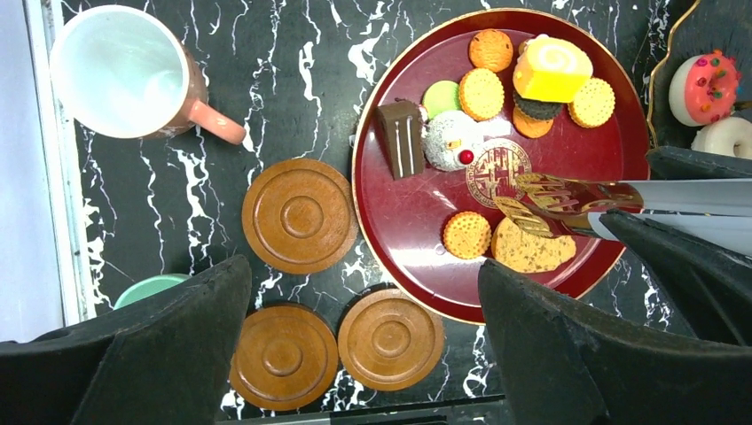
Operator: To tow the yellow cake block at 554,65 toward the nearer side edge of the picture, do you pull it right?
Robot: yes
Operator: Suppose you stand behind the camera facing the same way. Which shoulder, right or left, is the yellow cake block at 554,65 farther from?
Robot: left
